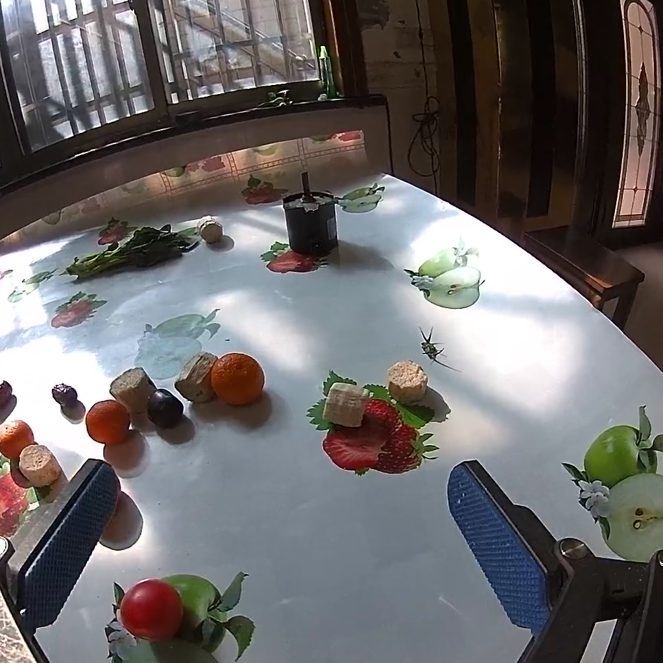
Between the red tomato near column 150, row 612 and the black container near column 312, row 210, the bigger one in real life is the black container.
Relative to the red tomato near column 150, row 612, the black container near column 312, row 210 is, in the camera's directions, 9.1 cm to the right, 26.6 cm up and 27.1 cm forward.
the depth move for the orange fruit near column 236, row 374 to reach the red tomato near column 150, row 612, relative to the camera, is closer
The red tomato near column 150, row 612 is the target; the vertical direction the orange fruit near column 236, row 374 needs to travel in the image is down.
